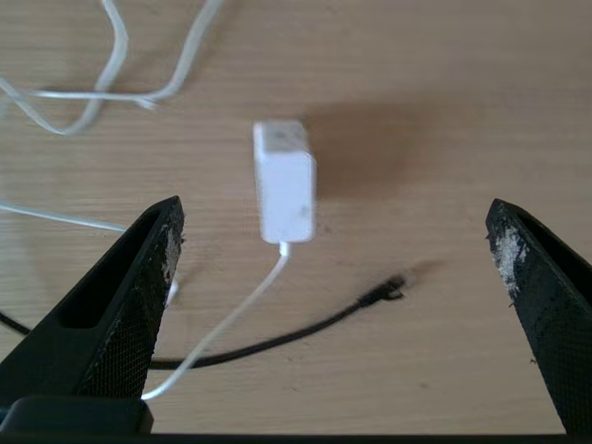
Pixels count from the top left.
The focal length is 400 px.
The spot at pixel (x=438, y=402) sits 13 inches from the camera.
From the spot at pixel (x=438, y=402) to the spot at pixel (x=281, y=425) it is 5 inches.
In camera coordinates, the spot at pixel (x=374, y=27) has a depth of 10 inches.
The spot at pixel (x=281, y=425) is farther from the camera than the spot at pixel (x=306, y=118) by 2 inches.
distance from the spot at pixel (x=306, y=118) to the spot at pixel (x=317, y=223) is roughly 3 inches
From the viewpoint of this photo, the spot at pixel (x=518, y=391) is 13 inches away.
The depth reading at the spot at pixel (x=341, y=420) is 12 inches.
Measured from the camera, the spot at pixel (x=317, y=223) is 11 inches away.
